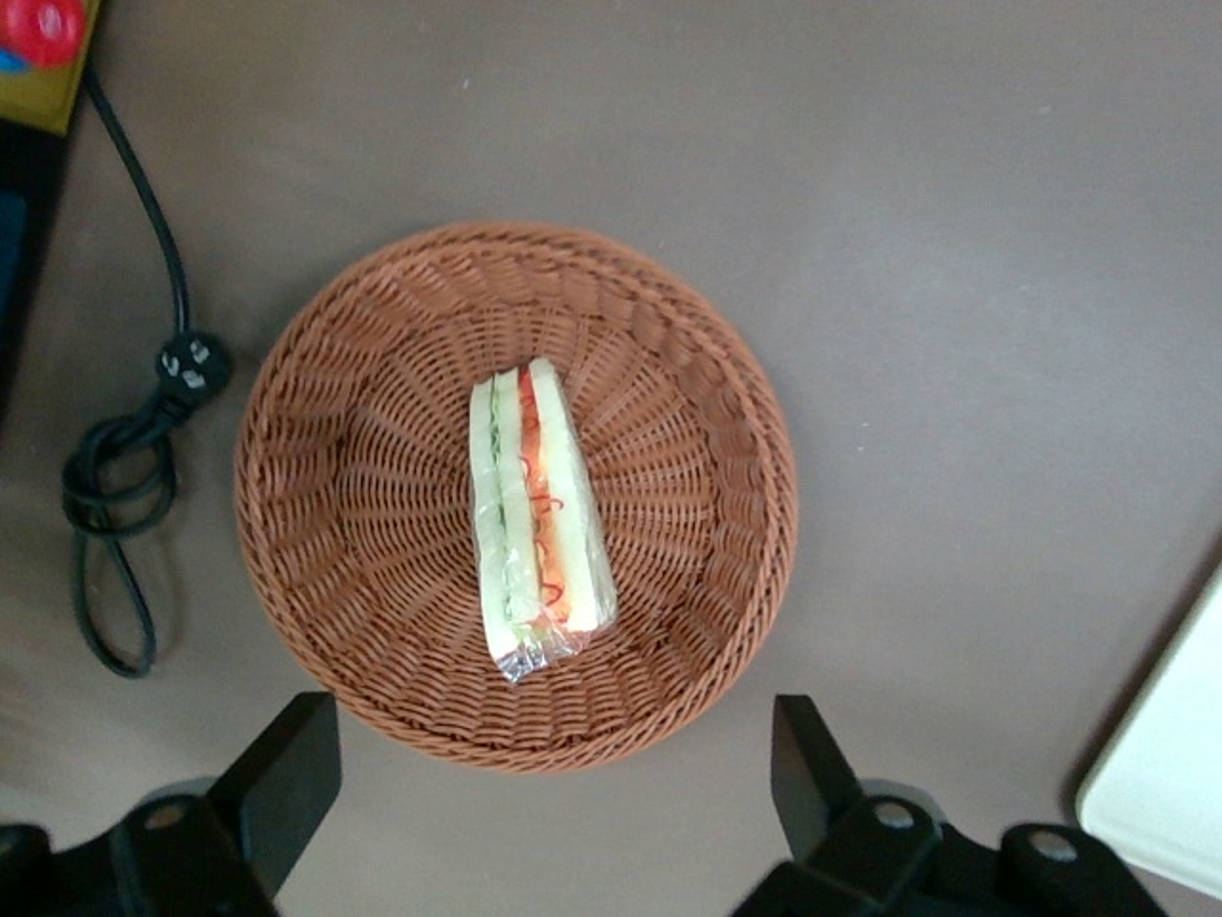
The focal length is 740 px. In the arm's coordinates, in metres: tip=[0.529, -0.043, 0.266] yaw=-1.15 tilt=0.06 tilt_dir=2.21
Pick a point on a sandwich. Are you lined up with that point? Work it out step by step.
Sandwich: pixel (535, 526)
Going straight down, the gripper lands at: (617, 482)
Offset right in the image: about -0.034 m
Offset up in the image: about -0.005 m
Image right, in the arm's axes = (cos(yaw), sin(yaw)) = (cos(-1.15), sin(-1.15)) = (0.408, -0.913)
Image up, in the arm's axes = (-sin(yaw), cos(yaw)) = (0.913, 0.408)
Move = offset right * image right + offset up * image up = -0.034 * (0.408, -0.913) + (-0.005) * (0.913, 0.408) = (-0.018, 0.029) m
New position = tip + move = (0.529, -0.043) + (-0.018, 0.029) = (0.511, -0.014) m
Length of the move = sqrt((-0.018)^2 + 0.029^2) = 0.034 m
Lined up (within 0.02 m)? 0.034 >= 0.02, so no
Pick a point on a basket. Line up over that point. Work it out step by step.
Basket: pixel (344, 574)
Going straight down, the gripper lands at: (617, 482)
Offset right in the image: about -0.161 m
Offset up in the image: about -0.055 m
Image right, in the arm's axes = (cos(yaw), sin(yaw)) = (cos(-1.15), sin(-1.15)) = (0.408, -0.913)
Image up, in the arm's axes = (-sin(yaw), cos(yaw)) = (0.913, 0.408)
Move = offset right * image right + offset up * image up = -0.161 * (0.408, -0.913) + (-0.055) * (0.913, 0.408) = (-0.116, 0.125) m
New position = tip + move = (0.529, -0.043) + (-0.116, 0.125) = (0.413, 0.082) m
Length of the move = sqrt((-0.116)^2 + 0.125^2) = 0.171 m
Lined up already (within 0.02 m)? 0.171 >= 0.02, so no
